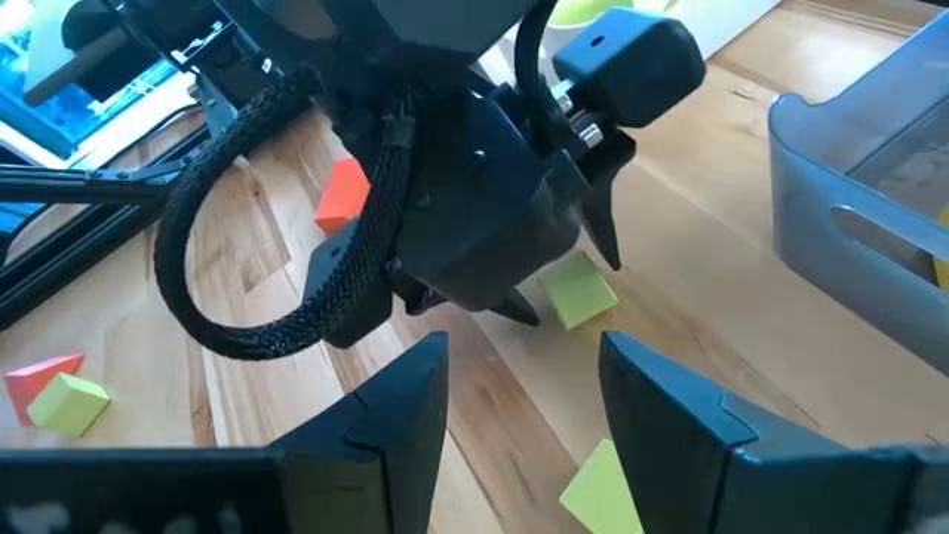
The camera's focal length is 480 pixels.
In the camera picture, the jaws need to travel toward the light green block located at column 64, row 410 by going down.
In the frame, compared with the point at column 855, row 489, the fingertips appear higher.
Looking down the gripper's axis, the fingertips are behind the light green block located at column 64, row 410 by 7.3 inches.
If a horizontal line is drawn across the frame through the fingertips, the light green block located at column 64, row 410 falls below it.
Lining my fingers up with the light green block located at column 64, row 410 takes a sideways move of 12.2 inches to the left.
